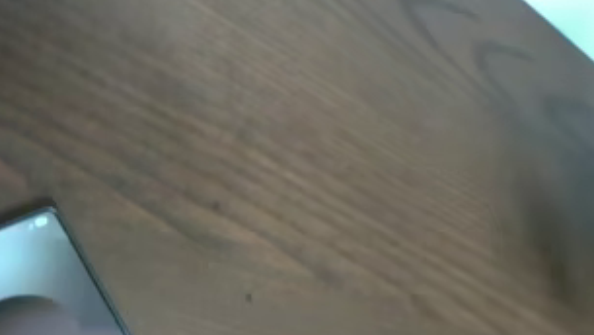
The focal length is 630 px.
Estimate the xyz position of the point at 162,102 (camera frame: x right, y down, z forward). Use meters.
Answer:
(-0.070, -0.034, 0.366)

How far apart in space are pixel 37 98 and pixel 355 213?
7.55 inches

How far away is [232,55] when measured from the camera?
15.79 inches

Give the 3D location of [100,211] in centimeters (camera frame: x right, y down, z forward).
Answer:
(-9.2, 2.2, 33.0)

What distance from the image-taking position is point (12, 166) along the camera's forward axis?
0.315 metres

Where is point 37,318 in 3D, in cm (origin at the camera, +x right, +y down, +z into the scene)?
(-10.7, 6.5, 29.2)

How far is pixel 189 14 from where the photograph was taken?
1.288 ft

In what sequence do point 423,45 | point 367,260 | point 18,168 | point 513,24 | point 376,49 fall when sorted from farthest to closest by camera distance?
point 513,24 → point 423,45 → point 376,49 → point 367,260 → point 18,168

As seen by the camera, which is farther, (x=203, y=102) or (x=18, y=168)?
(x=203, y=102)

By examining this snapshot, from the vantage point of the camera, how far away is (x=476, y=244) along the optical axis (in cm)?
48.0

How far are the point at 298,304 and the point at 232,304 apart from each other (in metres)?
0.043

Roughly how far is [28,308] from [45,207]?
4.9cm

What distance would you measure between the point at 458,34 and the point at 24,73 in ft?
1.135

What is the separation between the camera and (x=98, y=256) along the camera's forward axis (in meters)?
0.323

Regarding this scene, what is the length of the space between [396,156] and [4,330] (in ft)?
0.877

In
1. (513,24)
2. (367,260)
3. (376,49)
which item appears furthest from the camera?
(513,24)

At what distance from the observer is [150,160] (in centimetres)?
35.3

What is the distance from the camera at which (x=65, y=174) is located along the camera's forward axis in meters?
0.327

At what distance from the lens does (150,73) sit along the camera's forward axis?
0.368 metres

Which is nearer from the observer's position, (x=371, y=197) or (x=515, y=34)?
(x=371, y=197)

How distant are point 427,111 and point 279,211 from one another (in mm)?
168

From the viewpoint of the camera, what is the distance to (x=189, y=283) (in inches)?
13.53

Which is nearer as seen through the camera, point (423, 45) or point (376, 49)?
point (376, 49)
